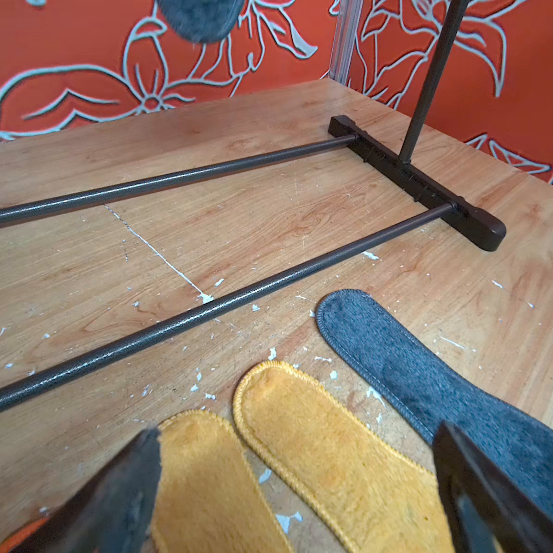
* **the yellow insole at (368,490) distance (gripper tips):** 5.1 in
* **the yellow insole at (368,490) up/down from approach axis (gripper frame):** down: 4.3 in
